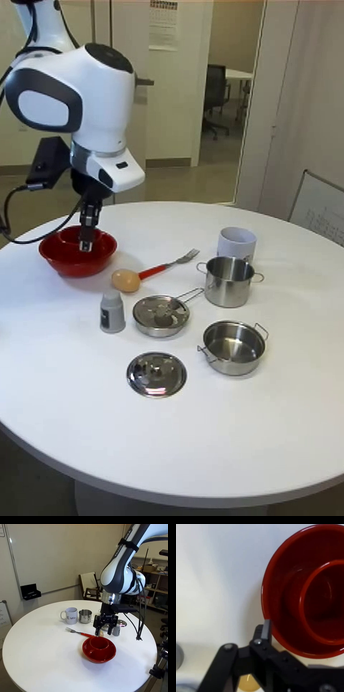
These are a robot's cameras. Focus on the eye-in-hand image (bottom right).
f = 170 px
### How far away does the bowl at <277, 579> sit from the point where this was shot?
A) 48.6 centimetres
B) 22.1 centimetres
B

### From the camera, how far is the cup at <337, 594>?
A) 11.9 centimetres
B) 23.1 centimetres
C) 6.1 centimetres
B

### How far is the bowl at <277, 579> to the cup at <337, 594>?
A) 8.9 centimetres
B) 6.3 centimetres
A

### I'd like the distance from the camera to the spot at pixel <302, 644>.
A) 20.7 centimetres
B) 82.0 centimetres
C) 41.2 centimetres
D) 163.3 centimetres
A

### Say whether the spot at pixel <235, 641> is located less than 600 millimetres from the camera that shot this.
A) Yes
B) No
A

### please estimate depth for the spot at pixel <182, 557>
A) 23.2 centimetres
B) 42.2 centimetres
A

